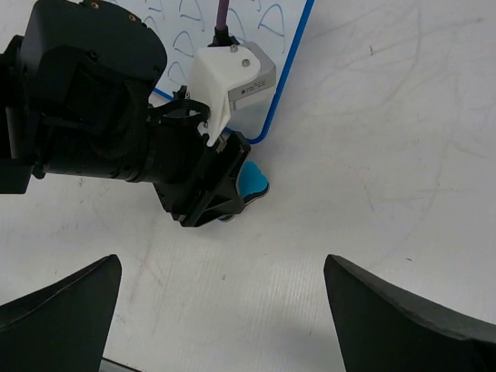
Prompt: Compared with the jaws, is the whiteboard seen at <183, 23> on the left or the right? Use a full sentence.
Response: For alignment with the whiteboard seen at <183, 23>, the direction of travel is left.

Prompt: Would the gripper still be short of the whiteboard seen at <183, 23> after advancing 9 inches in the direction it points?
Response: Yes

